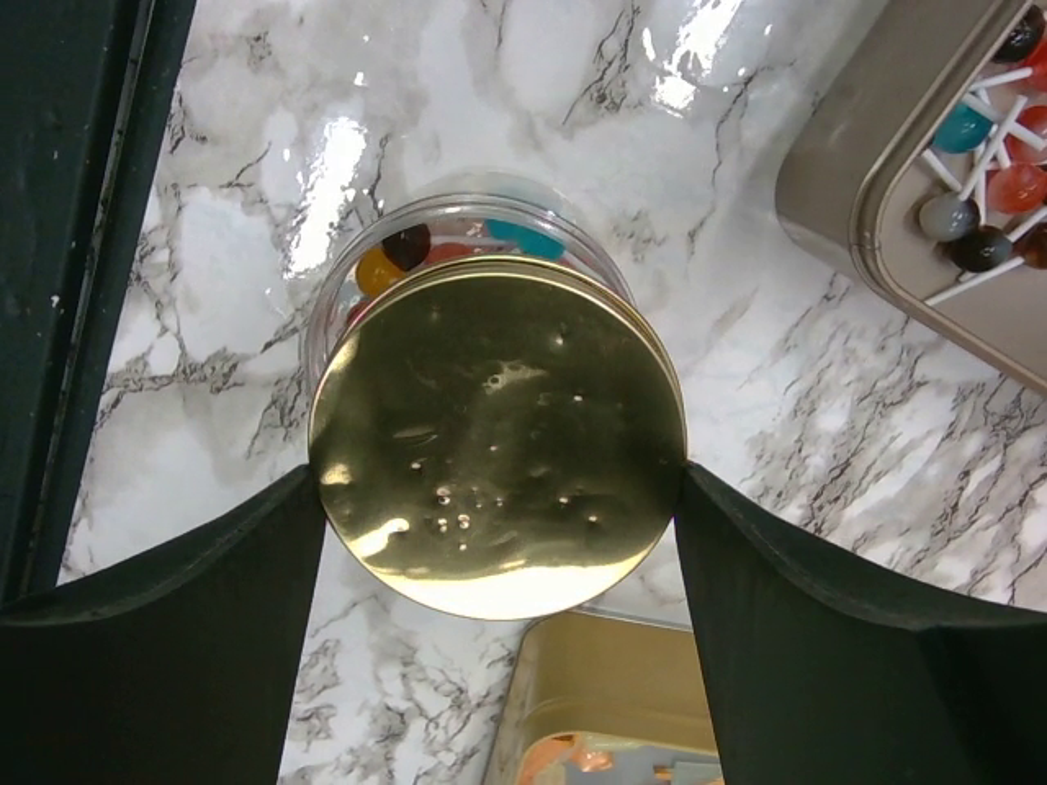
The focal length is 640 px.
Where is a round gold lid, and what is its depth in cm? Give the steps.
Position in the image: (493, 432)
Edge pixels: (311, 438), (683, 438)
Span in the image = 683 - 311 = 372 px
True span ≈ 7.8 cm
Distance = focal length × true span / span in the image = 640 × 7.8 / 372 = 13.4 cm
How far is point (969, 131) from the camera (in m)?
0.17
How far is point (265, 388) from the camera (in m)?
0.23
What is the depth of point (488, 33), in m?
0.18
